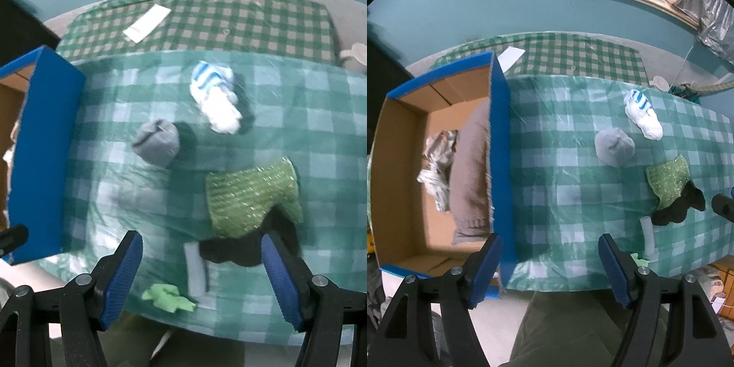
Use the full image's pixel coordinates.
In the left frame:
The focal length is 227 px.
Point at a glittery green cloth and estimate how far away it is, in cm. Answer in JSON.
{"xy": [247, 198], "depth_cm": 25.2}
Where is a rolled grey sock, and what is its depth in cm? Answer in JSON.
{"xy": [158, 142], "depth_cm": 24.5}
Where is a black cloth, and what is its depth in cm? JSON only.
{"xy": [236, 249], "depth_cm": 23.6}
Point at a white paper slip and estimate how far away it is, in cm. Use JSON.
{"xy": [147, 23], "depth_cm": 71.2}
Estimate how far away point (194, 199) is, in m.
0.275
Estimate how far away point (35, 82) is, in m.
0.223
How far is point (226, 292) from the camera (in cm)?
25.5
